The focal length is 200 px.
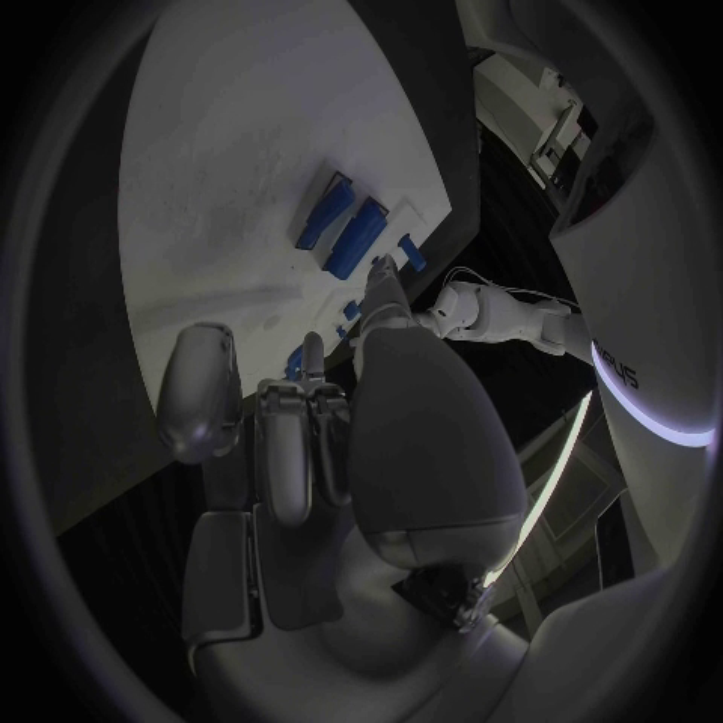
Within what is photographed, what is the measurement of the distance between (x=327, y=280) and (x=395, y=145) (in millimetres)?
141

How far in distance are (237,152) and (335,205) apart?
2.83 inches

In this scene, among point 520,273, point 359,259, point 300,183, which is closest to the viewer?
point 300,183

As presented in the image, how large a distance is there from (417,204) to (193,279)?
249 millimetres

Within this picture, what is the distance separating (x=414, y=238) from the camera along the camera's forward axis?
0.285m

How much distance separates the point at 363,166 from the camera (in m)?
0.135

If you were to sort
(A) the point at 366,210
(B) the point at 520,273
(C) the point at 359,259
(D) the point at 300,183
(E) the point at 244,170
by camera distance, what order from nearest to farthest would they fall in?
(E) the point at 244,170
(D) the point at 300,183
(A) the point at 366,210
(C) the point at 359,259
(B) the point at 520,273

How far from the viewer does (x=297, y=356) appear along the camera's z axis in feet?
1.075

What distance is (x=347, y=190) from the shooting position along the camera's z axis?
0.124m

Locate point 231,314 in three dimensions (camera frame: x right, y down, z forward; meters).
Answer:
(-0.111, -0.033, 0.160)

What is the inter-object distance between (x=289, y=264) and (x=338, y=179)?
3.07 inches

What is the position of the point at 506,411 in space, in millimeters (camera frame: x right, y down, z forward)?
(896, 243, 995)

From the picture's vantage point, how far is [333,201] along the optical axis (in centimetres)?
12.7

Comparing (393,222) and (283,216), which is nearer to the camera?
(283,216)

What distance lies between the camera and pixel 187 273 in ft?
0.345

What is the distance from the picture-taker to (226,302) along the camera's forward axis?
0.151 metres

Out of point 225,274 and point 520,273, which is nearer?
point 225,274

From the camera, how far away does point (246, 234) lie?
121mm

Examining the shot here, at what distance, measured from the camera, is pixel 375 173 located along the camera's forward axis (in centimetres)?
14.8

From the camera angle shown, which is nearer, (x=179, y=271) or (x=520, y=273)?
(x=179, y=271)

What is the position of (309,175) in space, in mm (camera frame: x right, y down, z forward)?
(-32, -103, 117)

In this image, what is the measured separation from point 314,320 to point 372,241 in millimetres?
149

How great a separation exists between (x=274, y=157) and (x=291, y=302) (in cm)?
13.7
